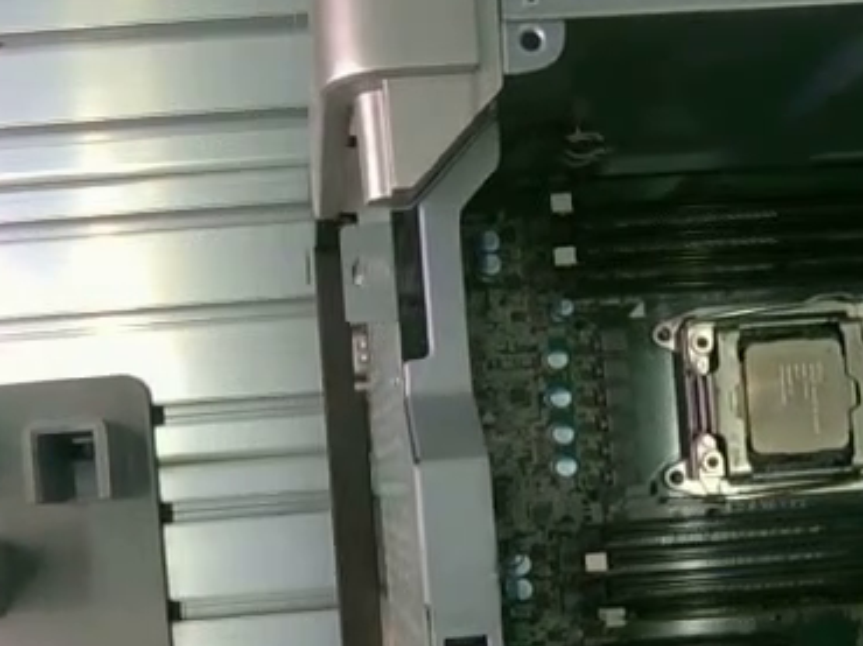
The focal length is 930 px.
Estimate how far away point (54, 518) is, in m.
0.37
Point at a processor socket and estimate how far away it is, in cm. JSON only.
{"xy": [787, 385], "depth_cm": 35.4}
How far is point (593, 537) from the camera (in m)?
0.34
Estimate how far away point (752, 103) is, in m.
0.30
